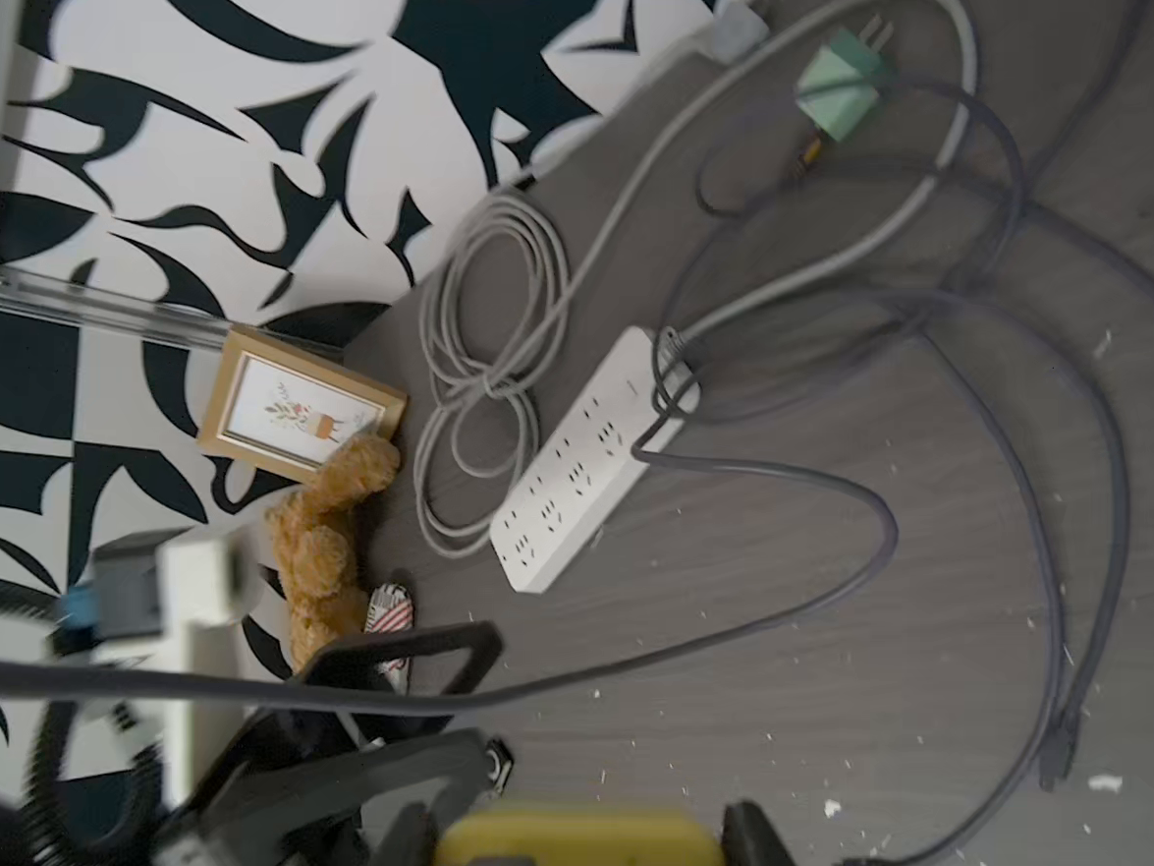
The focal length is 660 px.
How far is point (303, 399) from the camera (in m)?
0.737
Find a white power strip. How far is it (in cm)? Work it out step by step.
Pixel: (576, 480)
Edge pixels: (509, 579), (652, 375)
Apparent size = √((652 − 509)² + (579 − 375)²) = 249 px
Actual size ≈ 20.8 cm
Depth = focal length × actual size ÷ apparent size = 660 × 20.8 ÷ 249 = 55.1 cm
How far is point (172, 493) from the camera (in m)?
0.770
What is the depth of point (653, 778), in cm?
48.0
